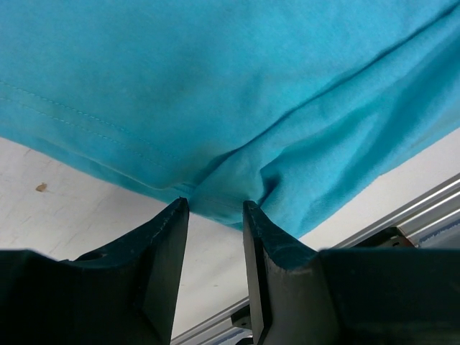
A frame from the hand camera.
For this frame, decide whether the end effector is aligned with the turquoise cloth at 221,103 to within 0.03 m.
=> No.
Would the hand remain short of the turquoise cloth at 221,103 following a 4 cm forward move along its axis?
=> No.
